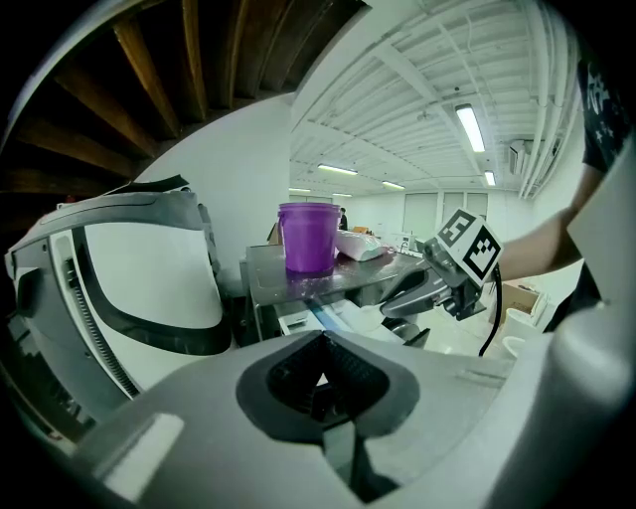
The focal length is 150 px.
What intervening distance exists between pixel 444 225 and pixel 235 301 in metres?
1.878

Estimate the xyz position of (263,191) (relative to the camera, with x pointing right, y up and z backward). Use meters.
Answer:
(-0.608, 0.704, -1.504)

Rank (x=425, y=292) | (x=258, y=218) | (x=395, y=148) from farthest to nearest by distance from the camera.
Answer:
(x=395, y=148) > (x=258, y=218) > (x=425, y=292)

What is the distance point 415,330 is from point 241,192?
171.0 centimetres

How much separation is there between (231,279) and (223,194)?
920 mm

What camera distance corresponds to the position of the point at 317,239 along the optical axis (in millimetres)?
348

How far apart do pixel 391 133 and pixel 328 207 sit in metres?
2.958

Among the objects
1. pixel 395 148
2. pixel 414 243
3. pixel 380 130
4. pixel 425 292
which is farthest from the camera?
pixel 414 243

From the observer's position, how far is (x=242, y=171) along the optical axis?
1301 mm

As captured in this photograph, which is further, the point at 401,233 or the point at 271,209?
the point at 401,233

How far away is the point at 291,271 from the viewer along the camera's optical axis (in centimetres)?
36.5

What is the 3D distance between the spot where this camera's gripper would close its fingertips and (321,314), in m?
0.192

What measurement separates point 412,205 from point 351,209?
251.4 centimetres

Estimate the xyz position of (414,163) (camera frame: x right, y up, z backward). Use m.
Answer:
(2.430, 2.363, -3.097)

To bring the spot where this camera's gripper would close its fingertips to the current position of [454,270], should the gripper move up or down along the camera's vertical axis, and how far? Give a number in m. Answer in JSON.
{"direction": "up", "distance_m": 0.034}

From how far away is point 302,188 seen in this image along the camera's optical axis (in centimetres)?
477.5

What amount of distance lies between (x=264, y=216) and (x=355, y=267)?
146.3cm

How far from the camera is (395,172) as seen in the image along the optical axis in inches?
152.70

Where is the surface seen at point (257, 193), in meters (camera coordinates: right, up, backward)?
(-0.660, 0.669, -1.469)

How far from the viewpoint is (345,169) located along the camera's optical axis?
138.33 inches

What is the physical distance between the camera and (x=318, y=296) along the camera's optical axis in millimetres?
256

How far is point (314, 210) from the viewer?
32.3cm

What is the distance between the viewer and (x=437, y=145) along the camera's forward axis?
80.40 inches

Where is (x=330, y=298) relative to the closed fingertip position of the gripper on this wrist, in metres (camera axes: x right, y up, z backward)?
(0.014, -0.036, -0.193)

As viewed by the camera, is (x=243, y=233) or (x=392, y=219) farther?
(x=392, y=219)

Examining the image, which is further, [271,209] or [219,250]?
[271,209]

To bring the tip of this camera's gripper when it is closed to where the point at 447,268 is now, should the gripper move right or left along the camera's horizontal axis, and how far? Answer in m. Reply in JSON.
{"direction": "right", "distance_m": 0.163}
